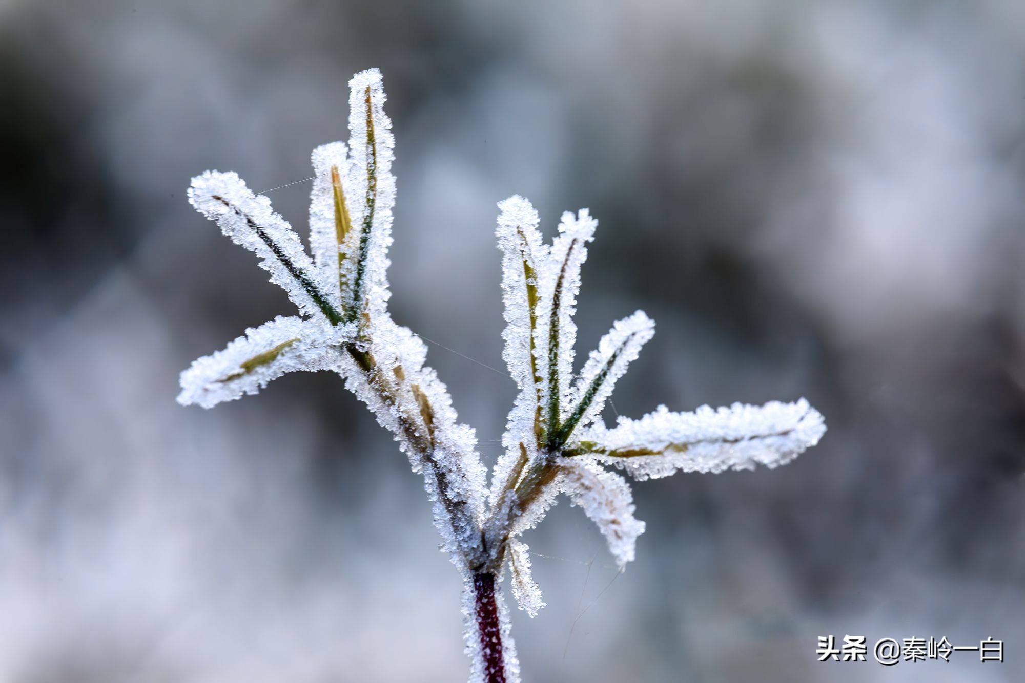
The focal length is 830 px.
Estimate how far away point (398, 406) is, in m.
0.047
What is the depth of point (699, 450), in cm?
4.3
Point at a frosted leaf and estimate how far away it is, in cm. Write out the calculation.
Location: (518, 329)
Edges: (497, 505), (521, 197)
Span in pixels = √((521 - 497)² + (505 - 197)²) = 309 px
Real span ≈ 1.8 cm
Depth = focal length · real span / span in pixels = 830 · 1.8 / 309 = 4.8 cm
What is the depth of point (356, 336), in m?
0.048
